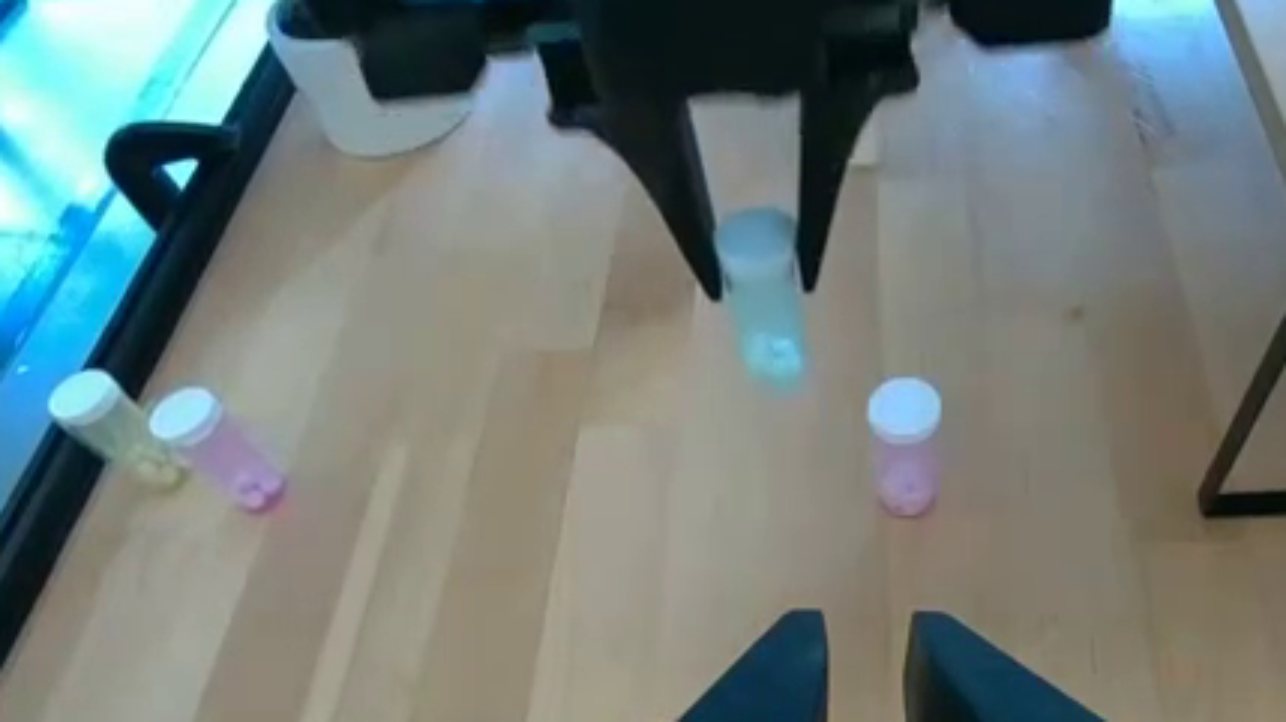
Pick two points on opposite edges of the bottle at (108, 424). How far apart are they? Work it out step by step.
Physical size ≈ 6.4 cm
Edges: (65, 381), (171, 487)
Size in pixels = √((171 - 65)² + (487 - 381)²) = 150 px
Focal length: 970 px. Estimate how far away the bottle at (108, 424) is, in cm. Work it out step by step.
Depth = focal length · physical size / size in pixels = 970 · 6.4 / 150 = 41.4 cm
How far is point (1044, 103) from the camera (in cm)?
54.7
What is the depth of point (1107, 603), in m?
0.37
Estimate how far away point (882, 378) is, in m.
0.45
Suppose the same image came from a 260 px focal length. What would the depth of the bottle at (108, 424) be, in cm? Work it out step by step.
Depth = focal length · physical size / size in pixels = 260 · 6.4 / 150 = 11.1 cm
